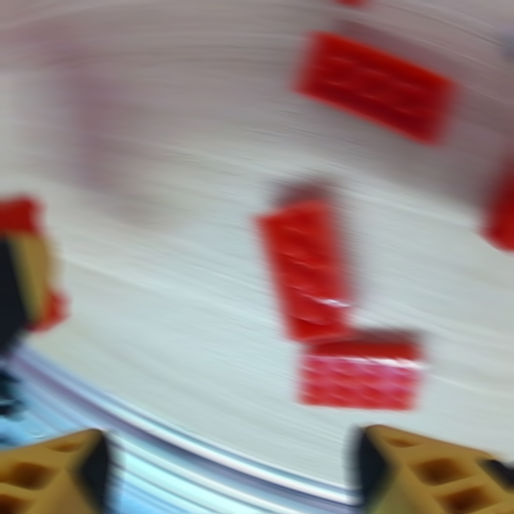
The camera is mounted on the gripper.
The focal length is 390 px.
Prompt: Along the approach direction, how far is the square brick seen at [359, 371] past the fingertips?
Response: About 7.5 centimeters

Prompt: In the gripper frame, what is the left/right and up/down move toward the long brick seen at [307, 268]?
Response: Right by 3.3 centimeters, then up by 0.3 centimeters

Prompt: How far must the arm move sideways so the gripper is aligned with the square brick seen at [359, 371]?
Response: Right by 6.3 centimeters

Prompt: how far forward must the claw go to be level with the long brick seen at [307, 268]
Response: About 9.4 centimeters

